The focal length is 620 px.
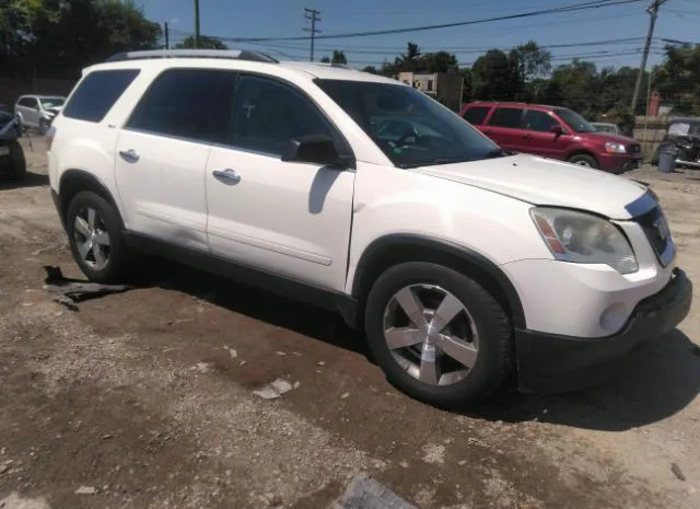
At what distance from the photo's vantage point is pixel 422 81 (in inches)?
2603

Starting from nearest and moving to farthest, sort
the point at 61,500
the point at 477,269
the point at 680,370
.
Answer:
the point at 61,500, the point at 477,269, the point at 680,370

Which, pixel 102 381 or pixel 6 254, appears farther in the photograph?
pixel 6 254

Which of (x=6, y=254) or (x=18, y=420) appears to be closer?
(x=18, y=420)

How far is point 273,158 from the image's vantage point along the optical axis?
374 centimetres

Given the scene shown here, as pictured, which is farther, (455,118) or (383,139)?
(455,118)

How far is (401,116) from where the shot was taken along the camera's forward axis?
3.98m

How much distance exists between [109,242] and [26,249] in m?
1.96

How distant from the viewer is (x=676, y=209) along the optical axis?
1089 cm

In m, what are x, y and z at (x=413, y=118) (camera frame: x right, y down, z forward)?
(0.42, -0.89, 4.08)

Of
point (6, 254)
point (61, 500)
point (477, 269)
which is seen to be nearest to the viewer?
point (61, 500)

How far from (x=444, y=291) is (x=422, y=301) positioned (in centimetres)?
18

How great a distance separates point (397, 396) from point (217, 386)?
3.37 feet

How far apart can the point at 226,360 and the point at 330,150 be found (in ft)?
4.84

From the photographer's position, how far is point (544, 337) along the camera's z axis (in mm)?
2879

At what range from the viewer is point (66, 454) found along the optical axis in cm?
286

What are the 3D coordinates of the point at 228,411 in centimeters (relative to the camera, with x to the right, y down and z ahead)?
(-65, 83, 327)

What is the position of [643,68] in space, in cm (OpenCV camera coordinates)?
(1636, -1036, 3444)

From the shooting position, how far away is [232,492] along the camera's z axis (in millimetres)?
2643

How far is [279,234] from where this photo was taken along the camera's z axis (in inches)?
146

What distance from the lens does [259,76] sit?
3.98 metres

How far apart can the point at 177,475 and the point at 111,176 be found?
8.89 ft

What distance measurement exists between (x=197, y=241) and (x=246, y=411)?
1.42m
